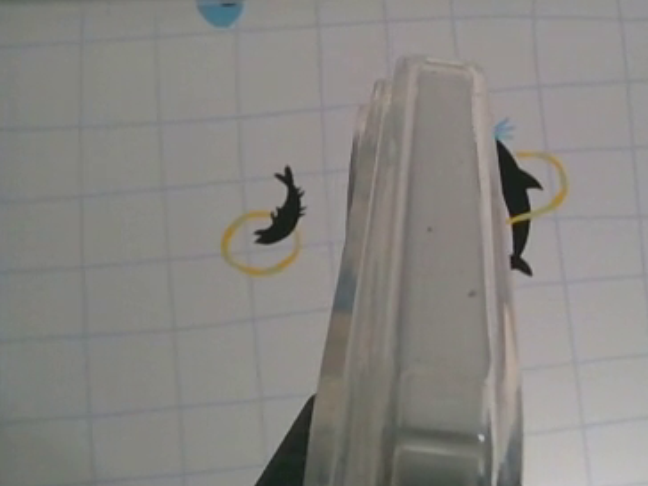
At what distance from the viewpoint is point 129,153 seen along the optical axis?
0.733m

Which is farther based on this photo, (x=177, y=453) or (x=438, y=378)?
(x=177, y=453)

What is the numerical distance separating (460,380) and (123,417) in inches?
27.88

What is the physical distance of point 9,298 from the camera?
0.723m

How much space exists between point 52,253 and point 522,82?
0.526 metres

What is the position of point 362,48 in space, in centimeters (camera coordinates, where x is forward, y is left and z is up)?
(74.3, -4.2, 21.0)

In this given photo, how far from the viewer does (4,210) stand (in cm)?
72.7

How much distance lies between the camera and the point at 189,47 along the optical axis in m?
0.739

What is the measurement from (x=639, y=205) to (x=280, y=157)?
396 millimetres

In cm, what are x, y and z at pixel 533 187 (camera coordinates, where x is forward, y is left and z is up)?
(74.1, -22.7, 6.0)

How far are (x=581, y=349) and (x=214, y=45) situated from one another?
1.666 feet

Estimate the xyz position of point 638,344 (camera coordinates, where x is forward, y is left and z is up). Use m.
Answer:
(0.737, -0.339, -0.109)

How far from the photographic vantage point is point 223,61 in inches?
29.11

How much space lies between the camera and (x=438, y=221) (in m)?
0.072

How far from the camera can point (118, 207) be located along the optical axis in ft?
2.395

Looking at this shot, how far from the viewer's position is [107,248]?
0.728 meters

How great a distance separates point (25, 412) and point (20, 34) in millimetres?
384

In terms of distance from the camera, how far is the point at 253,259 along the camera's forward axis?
2.400ft

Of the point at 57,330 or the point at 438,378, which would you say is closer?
the point at 438,378

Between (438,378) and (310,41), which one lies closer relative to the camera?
(438,378)

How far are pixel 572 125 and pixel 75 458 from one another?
618 millimetres
